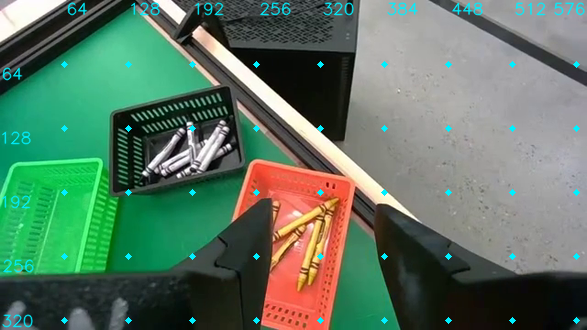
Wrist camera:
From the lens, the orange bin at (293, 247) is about 33.2 centimeters away.
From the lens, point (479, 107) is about 127.0 centimeters away.
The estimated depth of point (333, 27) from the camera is 79.3 centimeters.
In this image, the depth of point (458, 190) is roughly 114.6 centimeters.
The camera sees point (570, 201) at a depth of 108.0 centimeters.
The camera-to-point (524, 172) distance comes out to 114.0 centimeters.
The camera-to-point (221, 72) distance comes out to 42.9 centimeters.
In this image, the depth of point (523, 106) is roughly 124.6 centimeters.
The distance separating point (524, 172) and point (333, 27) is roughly 94.3 centimeters.
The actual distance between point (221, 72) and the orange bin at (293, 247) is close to 26.9 centimeters.
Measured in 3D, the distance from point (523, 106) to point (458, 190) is 49.4 centimeters.
